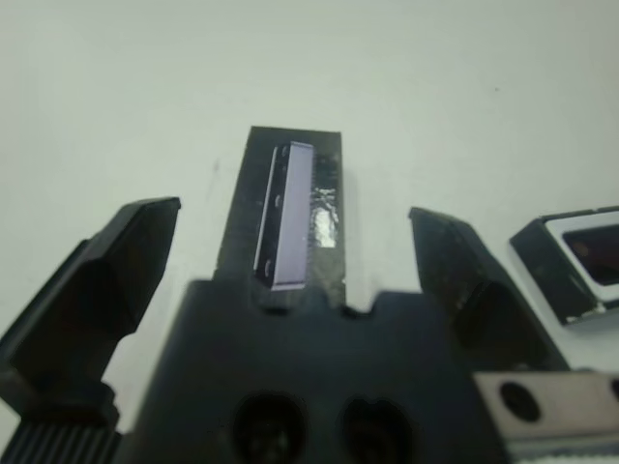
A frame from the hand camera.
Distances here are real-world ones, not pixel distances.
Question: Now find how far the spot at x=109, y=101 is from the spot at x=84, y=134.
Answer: 0.039 m

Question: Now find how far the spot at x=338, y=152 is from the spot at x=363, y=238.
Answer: 0.048 m

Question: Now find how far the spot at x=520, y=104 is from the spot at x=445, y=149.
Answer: 0.099 m

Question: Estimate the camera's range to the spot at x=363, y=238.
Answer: 0.153 m

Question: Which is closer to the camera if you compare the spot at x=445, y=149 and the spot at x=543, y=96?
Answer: the spot at x=445, y=149

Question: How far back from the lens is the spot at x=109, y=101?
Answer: 0.212 m

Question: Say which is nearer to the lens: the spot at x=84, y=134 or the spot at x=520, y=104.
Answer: the spot at x=84, y=134

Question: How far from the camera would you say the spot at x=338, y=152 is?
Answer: 0.151 m

